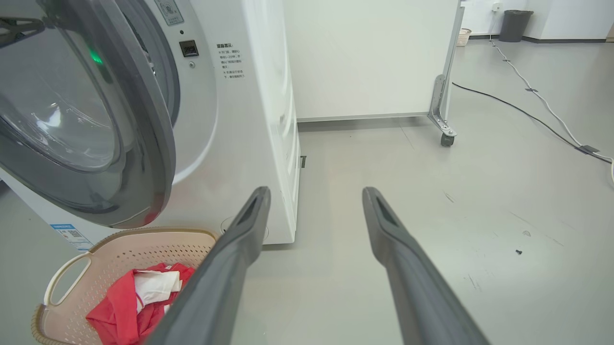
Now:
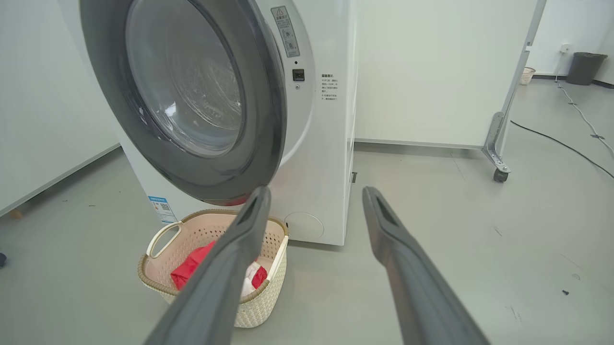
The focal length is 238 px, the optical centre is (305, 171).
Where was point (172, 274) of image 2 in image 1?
[88, 317]
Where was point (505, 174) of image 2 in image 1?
[452, 138]
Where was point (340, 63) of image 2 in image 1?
[237, 28]
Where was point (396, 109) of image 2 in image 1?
[339, 83]
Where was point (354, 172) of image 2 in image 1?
[302, 156]
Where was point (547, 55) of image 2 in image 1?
[480, 15]
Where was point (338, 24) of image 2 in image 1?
out of view
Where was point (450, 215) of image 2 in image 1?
[403, 188]
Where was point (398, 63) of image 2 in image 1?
[334, 31]
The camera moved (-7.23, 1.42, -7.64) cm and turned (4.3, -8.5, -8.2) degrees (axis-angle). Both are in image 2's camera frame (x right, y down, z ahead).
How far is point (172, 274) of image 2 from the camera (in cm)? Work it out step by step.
In image 1: (88, 317)
Lens distortion: too large to triangulate
Depth by eye ≈ 51.4 cm
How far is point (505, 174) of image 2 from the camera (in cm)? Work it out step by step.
In image 1: (452, 138)
Lens distortion: small
Without the rotation = (452, 138) rotated by (-4.3, 8.5, 8.2) degrees = (508, 180)
Parallax in y = 180 - 174 = 6 px, too small to triangulate
Depth by eye ≈ 85.5 cm
